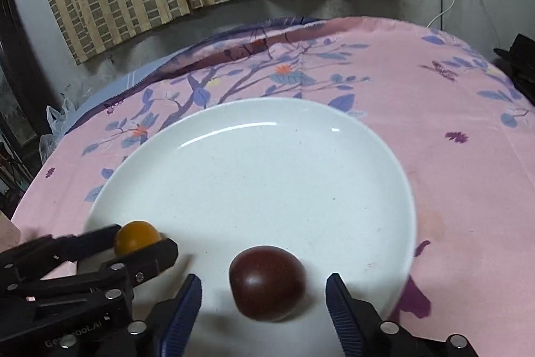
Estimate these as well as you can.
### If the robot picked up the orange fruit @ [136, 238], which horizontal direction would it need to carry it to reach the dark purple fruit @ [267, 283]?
right

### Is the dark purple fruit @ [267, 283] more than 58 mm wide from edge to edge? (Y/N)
N

